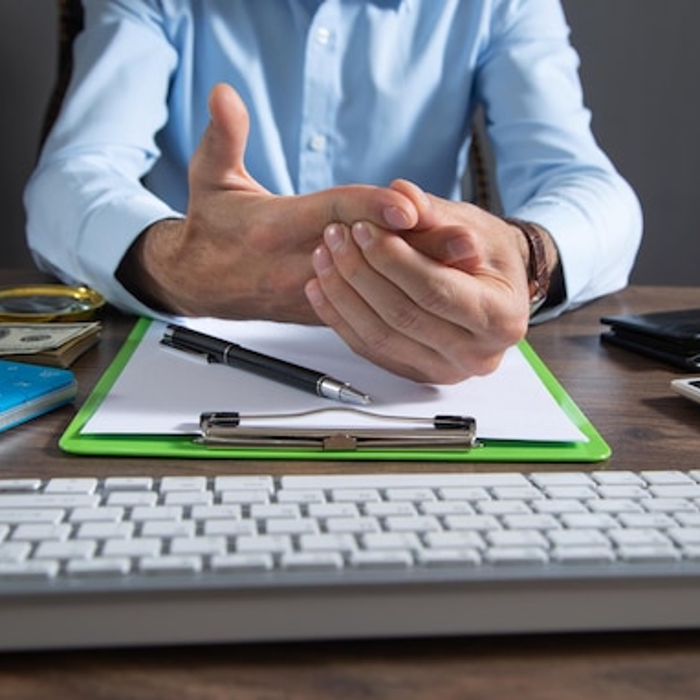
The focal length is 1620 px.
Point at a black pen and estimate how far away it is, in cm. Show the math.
Position in the image: (261, 365)
Edges: (165, 332), (369, 400)
Size in the image = √((369 − 165)² + (400 − 332)²) = 215 px
Physical size ≈ 10.2 cm
Distance = focal length × physical size / size in the image = 1620 × 10.2 / 215 = 76.9 cm
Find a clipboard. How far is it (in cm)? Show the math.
Position in the image: (284, 451)
Edges: (70, 424), (603, 440)
Size in the image = √((603 − 70)² + (440 − 424)²) = 533 px
Physical size ≈ 22.4 cm
Distance = focal length × physical size / size in the image = 1620 × 22.4 / 533 = 68.1 cm
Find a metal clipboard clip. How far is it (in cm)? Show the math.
Position in the image: (334, 431)
Edges: (202, 427), (473, 431)
Size in the image = √((473 − 202)² + (431 − 427)²) = 271 px
Physical size ≈ 11.4 cm
Distance = focal length × physical size / size in the image = 1620 × 11.4 / 271 = 68.1 cm
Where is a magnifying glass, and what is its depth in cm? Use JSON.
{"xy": [10, 299], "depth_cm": 93.8}
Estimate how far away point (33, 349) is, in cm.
79.3
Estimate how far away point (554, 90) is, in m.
1.220
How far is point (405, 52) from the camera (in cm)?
124.9
